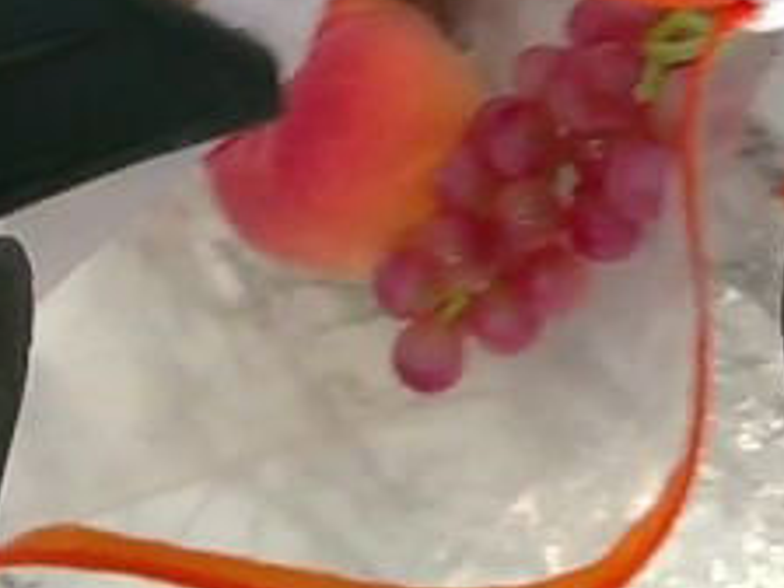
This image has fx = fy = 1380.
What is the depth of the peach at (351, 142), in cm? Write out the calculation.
Physical size: about 7.3 cm
Opposite edges: (268, 254), (436, 30)
Apparent size = sqrt((436 - 268)^2 + (254 - 30)^2) = 280 px
Distance = focal length * physical size / apparent size = 1380 * 7.3 / 280 = 36.0 cm
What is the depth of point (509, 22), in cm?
39.6
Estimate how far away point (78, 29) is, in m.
0.224
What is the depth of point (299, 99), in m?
0.338
